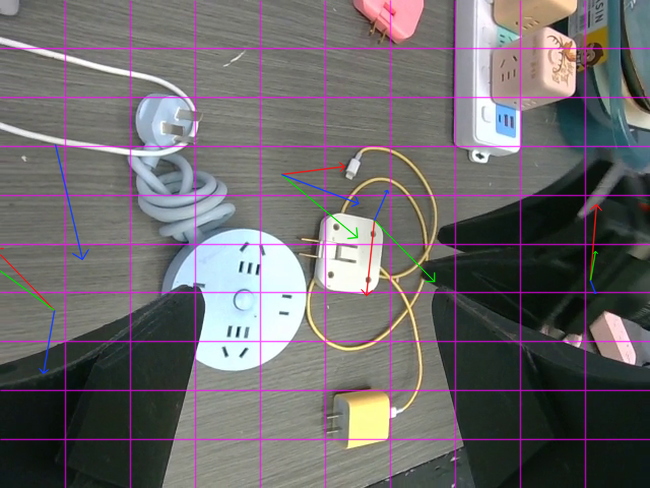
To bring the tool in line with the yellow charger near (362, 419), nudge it right.
